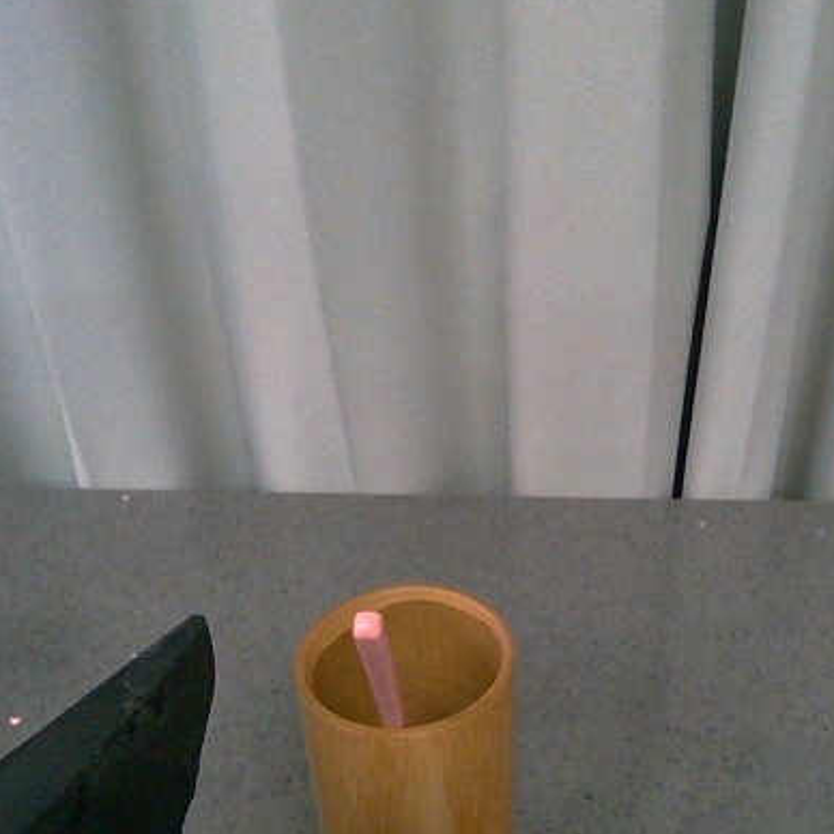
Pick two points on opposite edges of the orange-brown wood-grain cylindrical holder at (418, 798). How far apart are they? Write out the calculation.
Real span: about 7.3 cm
Edge pixels: (312, 769), (512, 769)
Apparent span = 512 - 312 = 200 px
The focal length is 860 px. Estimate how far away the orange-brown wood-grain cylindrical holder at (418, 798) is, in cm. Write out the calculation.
Depth = focal length * real span / apparent span = 860 * 7.3 / 200 = 31.4 cm
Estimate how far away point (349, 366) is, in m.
0.59
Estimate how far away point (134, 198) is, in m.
0.56
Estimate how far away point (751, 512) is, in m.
0.62
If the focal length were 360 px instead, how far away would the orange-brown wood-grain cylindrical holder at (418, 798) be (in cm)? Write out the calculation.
Depth = focal length * real span / apparent span = 360 * 7.3 / 200 = 13.1 cm
